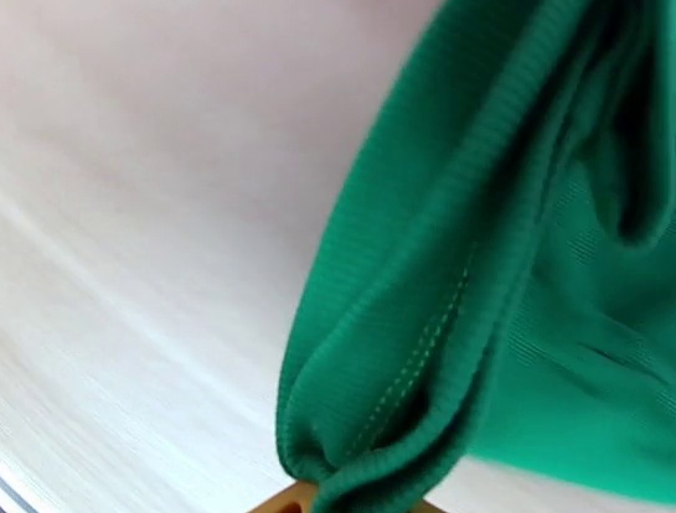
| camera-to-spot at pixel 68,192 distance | 16.5 centimeters |
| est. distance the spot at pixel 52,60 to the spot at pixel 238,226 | 9.7 centimeters |
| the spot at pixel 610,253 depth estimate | 16.7 centimeters |
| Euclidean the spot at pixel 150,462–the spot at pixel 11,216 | 10.5 centimeters |
